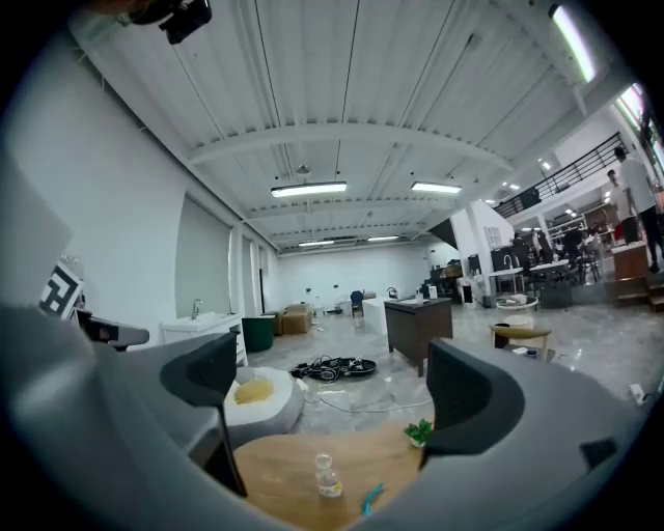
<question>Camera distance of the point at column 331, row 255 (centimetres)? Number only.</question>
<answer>550.7</answer>
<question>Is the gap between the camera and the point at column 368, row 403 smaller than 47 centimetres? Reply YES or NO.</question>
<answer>NO</answer>
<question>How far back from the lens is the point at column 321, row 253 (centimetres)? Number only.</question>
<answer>552.3</answer>
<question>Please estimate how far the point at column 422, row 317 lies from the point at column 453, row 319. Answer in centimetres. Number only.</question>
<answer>225.1</answer>
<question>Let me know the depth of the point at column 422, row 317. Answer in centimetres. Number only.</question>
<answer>133.9</answer>
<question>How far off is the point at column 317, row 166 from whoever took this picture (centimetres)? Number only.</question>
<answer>218.2</answer>
